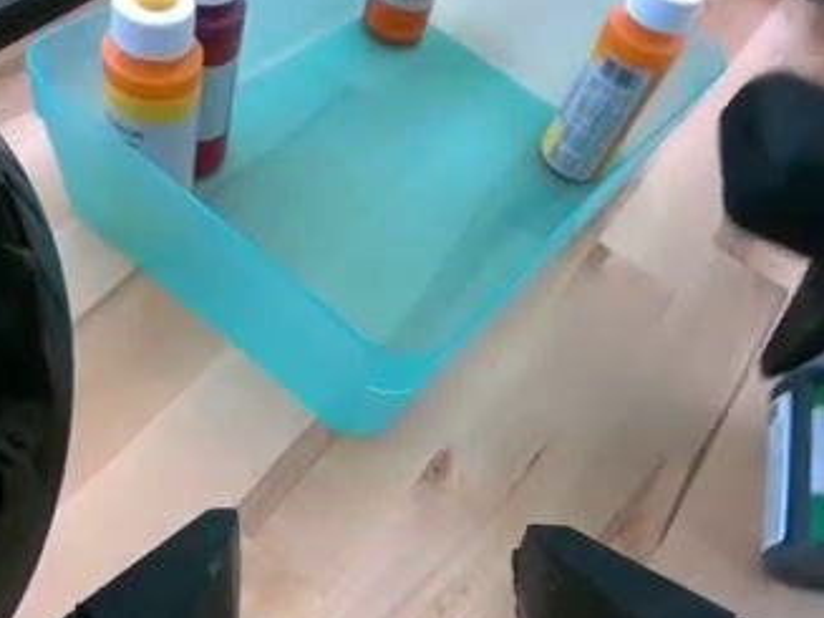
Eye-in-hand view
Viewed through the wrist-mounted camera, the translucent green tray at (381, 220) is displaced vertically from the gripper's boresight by 0.9 cm up.
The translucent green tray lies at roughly 36.4 cm from the camera.
